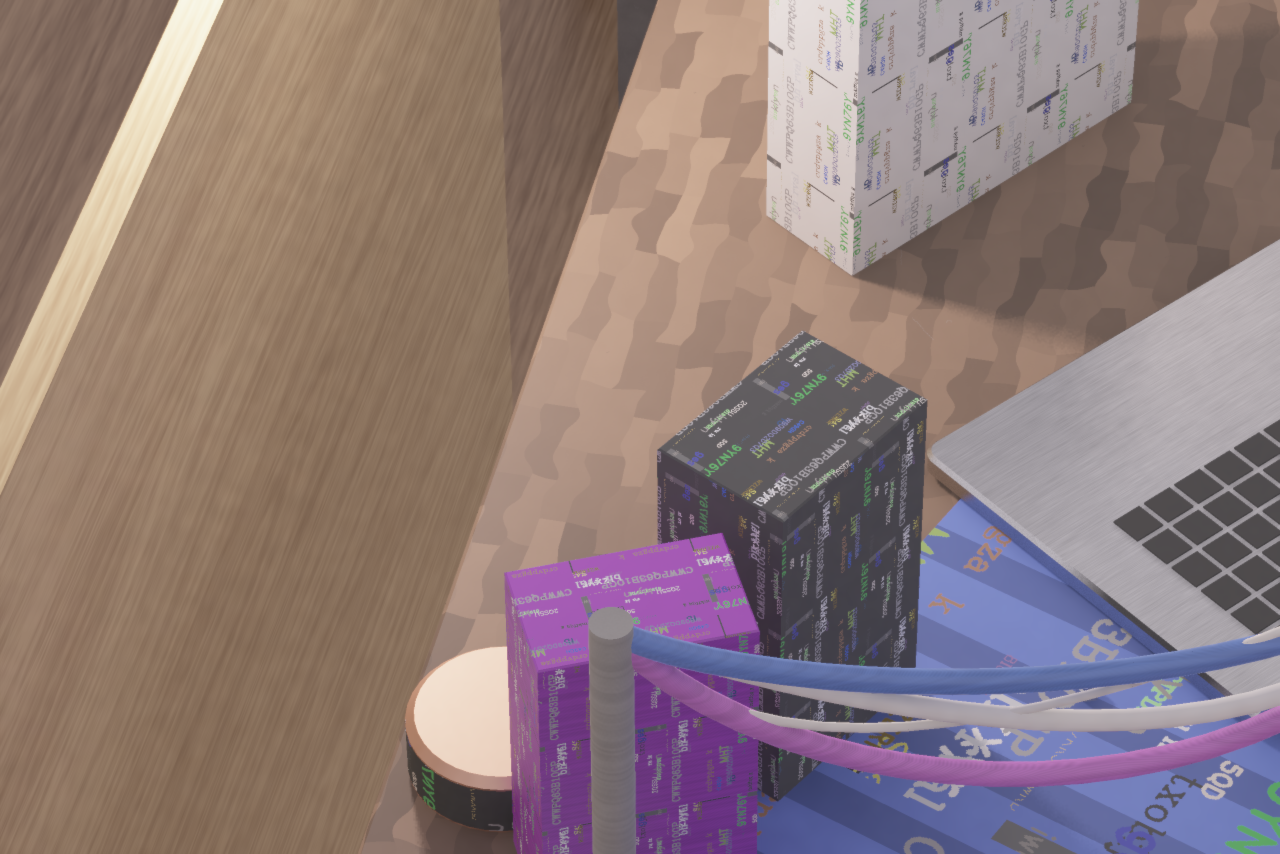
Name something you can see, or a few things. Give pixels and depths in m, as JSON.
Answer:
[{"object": "box", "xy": [809, 519], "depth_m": 2.086}]

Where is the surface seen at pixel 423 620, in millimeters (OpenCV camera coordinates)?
(-128, 114, 2991)

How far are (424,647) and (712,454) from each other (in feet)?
3.050

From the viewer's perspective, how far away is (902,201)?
7.981ft

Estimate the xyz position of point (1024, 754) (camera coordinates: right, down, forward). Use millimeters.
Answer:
(168, 143, 2205)

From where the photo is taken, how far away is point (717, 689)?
80.64 inches

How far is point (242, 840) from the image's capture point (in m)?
2.615

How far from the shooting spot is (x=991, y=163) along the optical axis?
8.103ft

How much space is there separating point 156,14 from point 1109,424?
1.784m

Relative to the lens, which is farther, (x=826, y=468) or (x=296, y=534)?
(x=296, y=534)

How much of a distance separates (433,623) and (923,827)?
0.883 m

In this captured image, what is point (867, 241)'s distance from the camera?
243.0 cm

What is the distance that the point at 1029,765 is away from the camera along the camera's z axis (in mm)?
2010

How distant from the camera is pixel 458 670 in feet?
7.215

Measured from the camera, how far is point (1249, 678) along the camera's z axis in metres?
2.221

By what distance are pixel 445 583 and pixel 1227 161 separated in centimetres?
71.5

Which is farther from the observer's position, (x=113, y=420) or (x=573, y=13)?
(x=573, y=13)

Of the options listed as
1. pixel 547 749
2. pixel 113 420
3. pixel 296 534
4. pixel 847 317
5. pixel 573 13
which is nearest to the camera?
pixel 547 749
